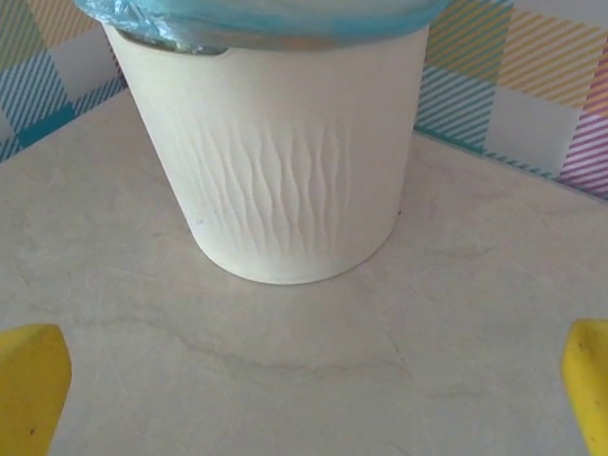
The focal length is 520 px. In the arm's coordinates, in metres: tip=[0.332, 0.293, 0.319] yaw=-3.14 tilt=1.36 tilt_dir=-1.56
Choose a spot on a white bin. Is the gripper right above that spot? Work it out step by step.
White bin: at (281, 146)
Where the gripper would land: below the image
Gap right in the image ≈ -0.025 m
Gap up in the image ≈ 0.223 m
Image right, in the arm's axes = (cos(yaw), sin(yaw)) = (cos(-3.14), sin(-3.14)) = (-1.000, -0.002)
Image up, in the arm's axes = (-sin(yaw), cos(yaw)) = (0.002, -1.000)
Move = gap right × image right + gap up × image up = -0.025 × (-1.000, -0.002) + 0.223 × (0.002, -1.000) = (0.025, -0.223) m
New position = tip + move = (0.332, 0.293) + (0.025, -0.223) = (0.357, 0.070) m
Distance to move = √(0.025² + (-0.223)²) = 0.224 m
Lined up (within 0.02 m)? 0.224 ≥ 0.02, so no
